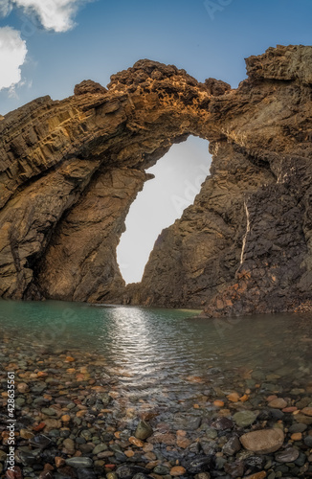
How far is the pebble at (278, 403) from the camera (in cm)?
310.7
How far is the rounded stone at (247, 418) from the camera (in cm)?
286.5
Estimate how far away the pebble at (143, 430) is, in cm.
269.9
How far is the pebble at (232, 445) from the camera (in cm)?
242.4
